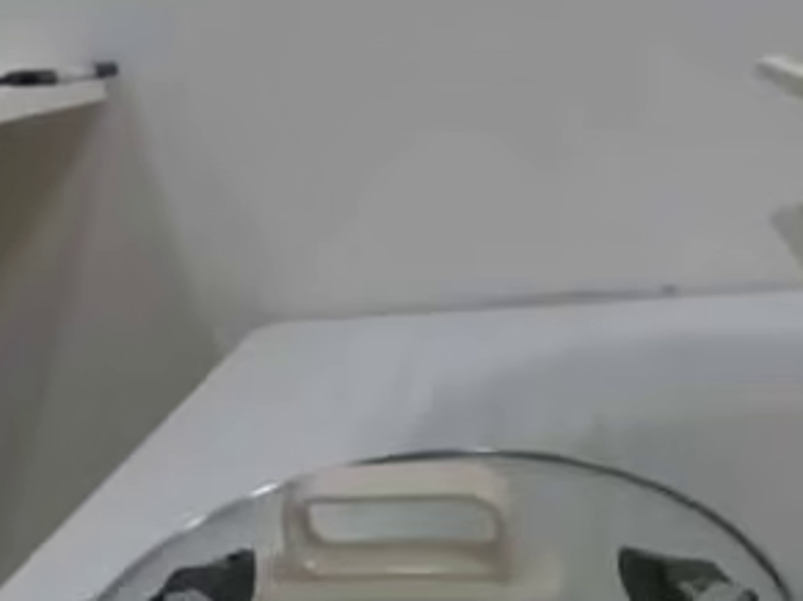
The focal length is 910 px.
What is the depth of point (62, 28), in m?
0.711
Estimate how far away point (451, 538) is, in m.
0.336
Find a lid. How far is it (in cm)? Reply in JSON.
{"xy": [453, 547], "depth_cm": 33.0}
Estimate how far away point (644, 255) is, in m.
0.678
